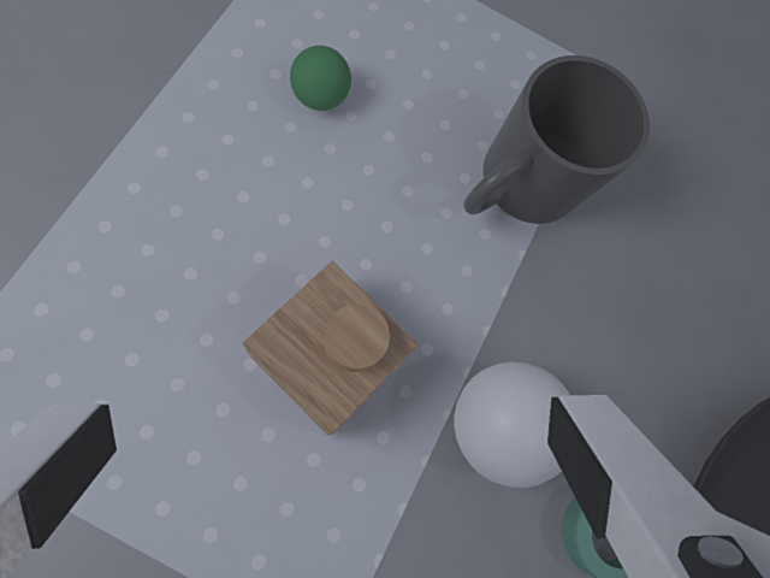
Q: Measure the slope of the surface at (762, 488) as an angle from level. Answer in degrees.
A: 0
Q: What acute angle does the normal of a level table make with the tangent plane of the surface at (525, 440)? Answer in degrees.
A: 68
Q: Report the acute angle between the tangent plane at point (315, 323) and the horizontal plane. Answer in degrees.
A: 0
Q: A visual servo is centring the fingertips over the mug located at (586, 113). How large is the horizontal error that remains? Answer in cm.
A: 22.9
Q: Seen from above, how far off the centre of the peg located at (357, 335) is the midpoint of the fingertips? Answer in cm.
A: 5.1
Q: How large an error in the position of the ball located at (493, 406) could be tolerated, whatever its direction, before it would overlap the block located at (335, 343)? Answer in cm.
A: 3.6
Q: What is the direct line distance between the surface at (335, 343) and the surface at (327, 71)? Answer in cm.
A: 17.6
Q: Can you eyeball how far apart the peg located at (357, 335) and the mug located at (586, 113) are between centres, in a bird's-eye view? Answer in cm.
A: 18.1
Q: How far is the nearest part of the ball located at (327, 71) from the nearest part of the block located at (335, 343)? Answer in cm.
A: 11.4
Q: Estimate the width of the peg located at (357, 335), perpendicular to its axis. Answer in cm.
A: 3.2
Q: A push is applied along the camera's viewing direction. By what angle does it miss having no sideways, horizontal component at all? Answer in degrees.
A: 18
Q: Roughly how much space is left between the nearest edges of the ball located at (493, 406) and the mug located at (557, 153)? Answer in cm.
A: 9.1
